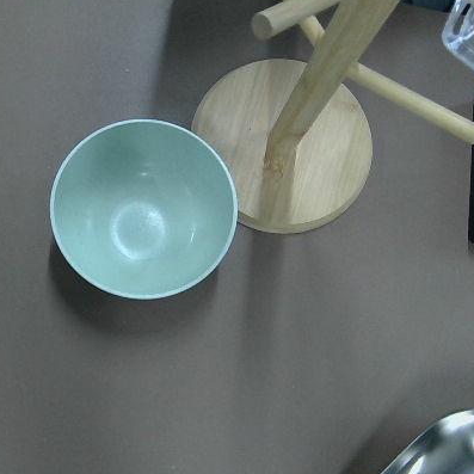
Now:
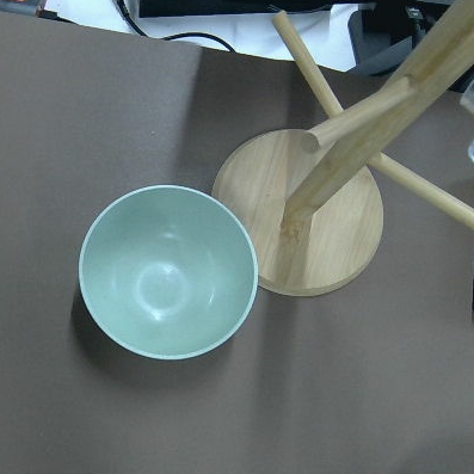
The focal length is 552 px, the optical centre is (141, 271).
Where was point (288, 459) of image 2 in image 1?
[277, 399]
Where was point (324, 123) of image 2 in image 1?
[277, 4]
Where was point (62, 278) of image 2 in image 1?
[38, 225]
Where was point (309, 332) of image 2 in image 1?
[297, 269]
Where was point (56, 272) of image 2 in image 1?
[32, 219]
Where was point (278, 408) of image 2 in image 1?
[266, 349]
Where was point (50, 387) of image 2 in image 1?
[30, 336]
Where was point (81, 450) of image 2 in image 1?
[64, 398]
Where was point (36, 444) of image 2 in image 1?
[18, 394]
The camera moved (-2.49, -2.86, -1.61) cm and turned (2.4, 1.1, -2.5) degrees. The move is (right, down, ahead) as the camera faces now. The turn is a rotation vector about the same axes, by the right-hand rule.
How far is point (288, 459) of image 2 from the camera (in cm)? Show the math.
In image 1: (277, 399)
Lens distortion: small
With the camera's turn undone = (277, 399) rotated by (-2.4, -1.1, 2.5) degrees = (261, 429)
Parallax in y = 429 - 459 = -30 px
Pixels from centre = 429 - 271 = 158 px
Depth = (focal length · move down - pixels from centre · move ahead) / parallax = (552 · (-2.86) - 158 · (-1.61)) / (-30) = (-1578.72 - (-254.38)) / (-30) = -1324.34 / (-30) = 44.1 cm
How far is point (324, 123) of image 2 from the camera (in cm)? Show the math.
In image 1: (277, 4)
Lens distortion: small
With the camera's turn undone = (277, 4) rotated by (-2.4, -1.1, 2.5) degrees = (274, 39)
Parallax in y = 39 - 123 = -84 px
Pixels from centre = 39 - 271 = -232 px
Depth = (focal length · move down - pixels from centre · move ahead) / parallax = (552 · (-2.86) - (-232) · (-1.61)) / (-84) = (-1578.72 - 373.52) / (-84) = -1952.24 / (-84) = 23.2 cm
